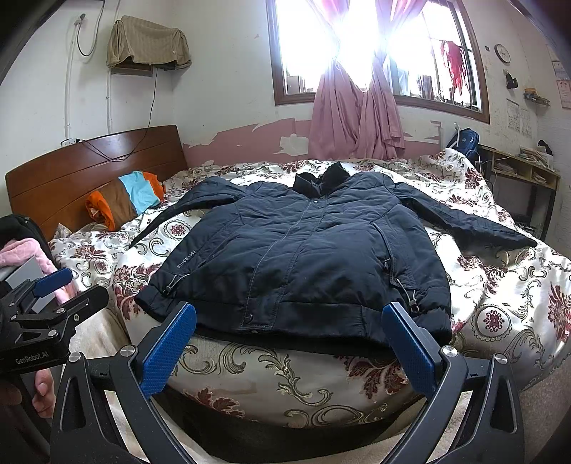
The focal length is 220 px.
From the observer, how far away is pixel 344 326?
0.754 ft

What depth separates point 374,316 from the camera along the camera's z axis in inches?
9.18

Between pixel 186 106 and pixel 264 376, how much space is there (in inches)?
80.46

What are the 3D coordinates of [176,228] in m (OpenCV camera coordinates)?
(-0.315, -0.041, 0.572)

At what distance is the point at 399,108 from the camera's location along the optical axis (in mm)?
1209

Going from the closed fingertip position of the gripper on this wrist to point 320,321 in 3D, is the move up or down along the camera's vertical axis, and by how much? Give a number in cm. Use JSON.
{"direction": "down", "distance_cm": 5.5}

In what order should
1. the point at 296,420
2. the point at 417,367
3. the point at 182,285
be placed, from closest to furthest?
the point at 417,367
the point at 296,420
the point at 182,285

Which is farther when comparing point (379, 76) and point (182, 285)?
point (379, 76)

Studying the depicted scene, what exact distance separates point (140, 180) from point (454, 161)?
1.878 metres

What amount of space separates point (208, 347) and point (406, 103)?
1.759m

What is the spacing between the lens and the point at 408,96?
3.800ft

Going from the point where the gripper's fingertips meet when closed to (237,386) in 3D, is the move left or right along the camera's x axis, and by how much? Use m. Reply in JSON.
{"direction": "left", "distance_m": 0.074}

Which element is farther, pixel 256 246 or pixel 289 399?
pixel 256 246

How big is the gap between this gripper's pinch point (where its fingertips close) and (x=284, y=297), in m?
0.153

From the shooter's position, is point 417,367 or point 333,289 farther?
point 333,289

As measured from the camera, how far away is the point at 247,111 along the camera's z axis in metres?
1.493

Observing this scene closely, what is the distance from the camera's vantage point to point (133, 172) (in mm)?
1046

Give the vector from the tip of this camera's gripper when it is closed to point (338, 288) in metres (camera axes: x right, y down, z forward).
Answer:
(0.062, 0.020, 0.135)

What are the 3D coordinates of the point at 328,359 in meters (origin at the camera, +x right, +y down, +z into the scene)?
(0.056, 0.160, 0.270)

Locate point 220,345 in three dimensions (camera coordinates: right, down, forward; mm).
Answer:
(-99, 152, 290)

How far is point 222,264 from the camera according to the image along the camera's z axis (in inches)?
14.01

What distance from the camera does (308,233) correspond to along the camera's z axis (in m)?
0.442

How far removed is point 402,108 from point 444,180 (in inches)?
24.35

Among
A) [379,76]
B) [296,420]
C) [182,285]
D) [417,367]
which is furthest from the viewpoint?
[379,76]

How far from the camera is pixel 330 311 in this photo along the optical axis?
0.246m

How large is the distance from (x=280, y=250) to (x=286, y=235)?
73mm

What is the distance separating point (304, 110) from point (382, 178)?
105.2 centimetres
